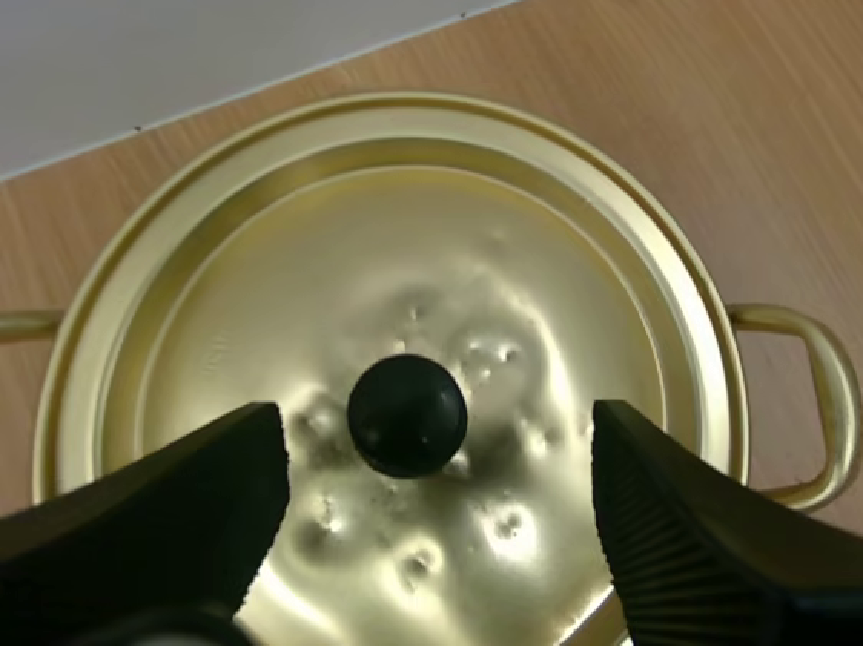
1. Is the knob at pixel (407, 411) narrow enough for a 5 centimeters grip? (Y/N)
Y.
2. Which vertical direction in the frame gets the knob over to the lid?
up
